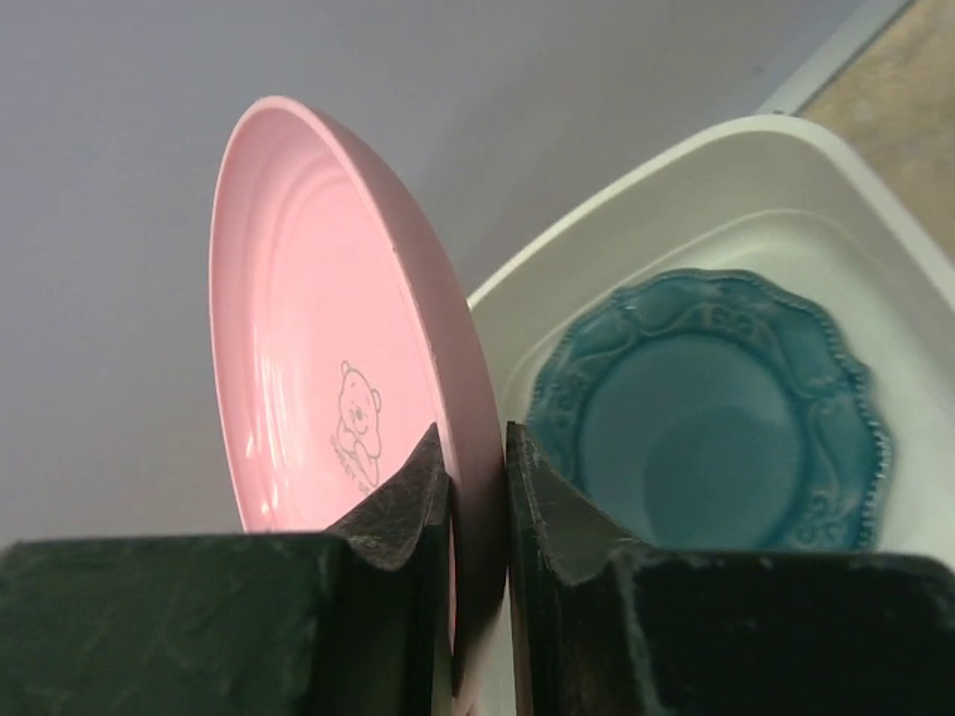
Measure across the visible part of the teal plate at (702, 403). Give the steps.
True span ≈ 19.4 cm
Edge pixels: (532, 407), (876, 411)
Span in the image = √((876 − 532)² + (411 − 407)²) = 344 px
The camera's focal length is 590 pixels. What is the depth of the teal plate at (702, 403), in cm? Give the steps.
Depth = focal length × true span / span in the image = 590 × 19.4 / 344 = 33.3 cm
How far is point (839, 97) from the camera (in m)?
0.331
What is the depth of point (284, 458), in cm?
24.7
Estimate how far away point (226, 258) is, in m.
0.233
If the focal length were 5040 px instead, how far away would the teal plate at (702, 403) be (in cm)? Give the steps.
Depth = focal length × true span / span in the image = 5040 × 19.4 / 344 = 284.2 cm
